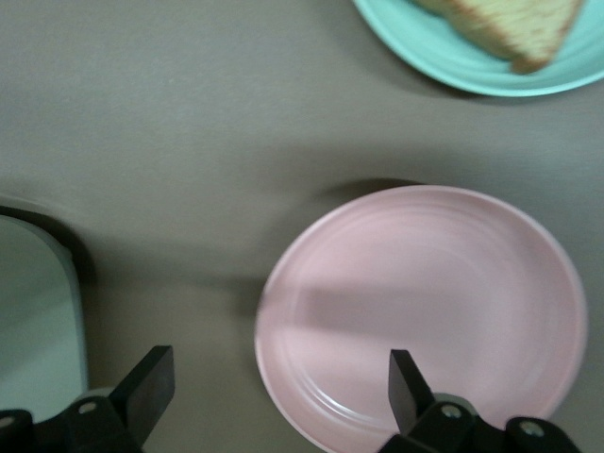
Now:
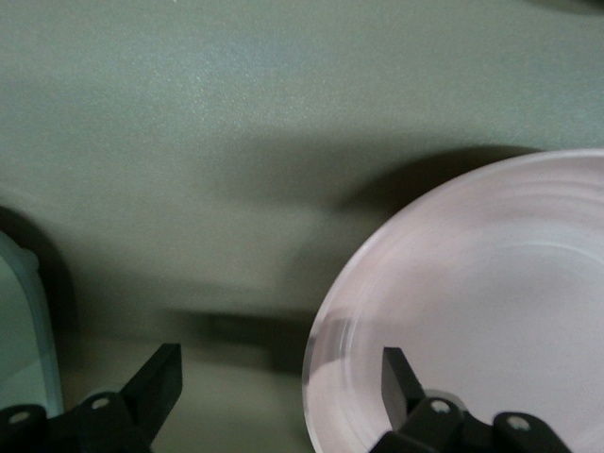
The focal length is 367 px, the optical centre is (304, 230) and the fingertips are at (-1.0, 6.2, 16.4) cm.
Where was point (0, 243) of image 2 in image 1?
[50, 241]
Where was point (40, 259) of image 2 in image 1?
[72, 252]
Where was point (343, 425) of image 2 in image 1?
[283, 362]
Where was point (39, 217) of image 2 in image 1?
[73, 223]
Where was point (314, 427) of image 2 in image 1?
[264, 366]
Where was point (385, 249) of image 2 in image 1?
[328, 232]
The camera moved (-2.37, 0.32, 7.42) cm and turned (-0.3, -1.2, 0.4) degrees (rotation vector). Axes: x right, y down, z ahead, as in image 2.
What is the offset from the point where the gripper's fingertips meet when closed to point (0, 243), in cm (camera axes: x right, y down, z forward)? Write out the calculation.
In image 1: (50, 241)
Lens distortion: small
With the camera's turn undone = (50, 241) rotated by (0.3, 1.2, -0.4) degrees = (61, 241)
Disparity in x = 61 - 0 = 61 px
Pixels from centre = 61 - 304 = -243 px
Depth = (focal length × move right - pixels from centre × move ahead) / disparity = (367 × (-2.37) - (-243) × 7.42) / 61 = (-869.79 - (-1803.06)) / 61 = 933.27 / 61 = 15.3 cm
Right of the camera ≈ -12.9 cm
Down from the camera ≈ 0.5 cm
Offset = (right, down, depth) - fingertips = (-12.9, 0.5, 15.3) - (-1.0, 6.2, 16.4) = (-11.9, -5.7, -1.1) cm
Between the fingers? no
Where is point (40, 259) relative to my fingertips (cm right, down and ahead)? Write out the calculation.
In image 1: (72, 252)
Lens distortion: small
With the camera's turn undone = (72, 252) rotated by (0.3, 1.2, -0.4) degrees = (83, 251)
Disparity in x = 83 - 40 = 43 px
Pixels from centre = 83 - 304 = -221 px
Depth = (focal length × move right - pixels from centre × move ahead) / disparity = (367 × (-2.37) - (-221) × 7.42) / 43 = (-869.79 - (-1639.82)) / 43 = 770.03 / 43 = 17.9 cm
Right of the camera ≈ -13.1 cm
Down from the camera ≈ 1.4 cm
Offset = (right, down, depth) - fingertips = (-13.1, 1.4, 17.9) - (-1.0, 6.2, 16.4) = (-12.1, -4.8, 1.5) cm
Between the fingers? no
